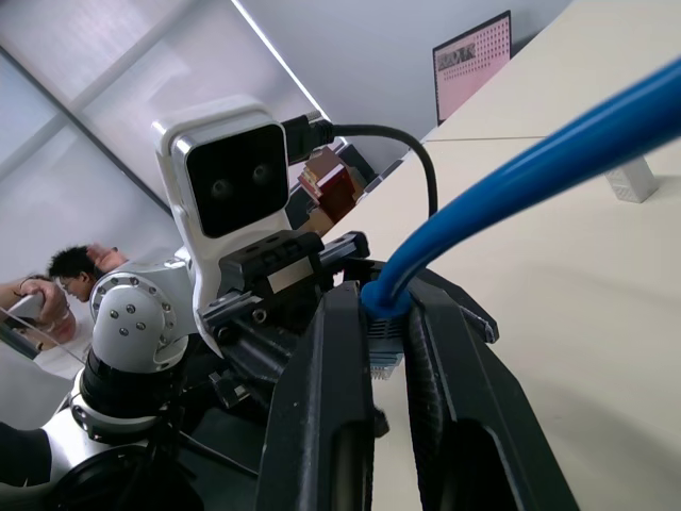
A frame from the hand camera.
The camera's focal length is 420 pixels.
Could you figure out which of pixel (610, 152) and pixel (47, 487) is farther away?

pixel (47, 487)

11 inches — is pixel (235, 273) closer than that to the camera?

Yes

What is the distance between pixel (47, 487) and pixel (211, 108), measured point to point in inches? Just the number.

9.7

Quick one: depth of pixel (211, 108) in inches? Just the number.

6.3

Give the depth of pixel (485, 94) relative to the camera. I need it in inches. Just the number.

25.5

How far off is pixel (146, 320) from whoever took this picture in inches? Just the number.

9.6

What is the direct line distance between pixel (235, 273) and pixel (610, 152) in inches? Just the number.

5.2

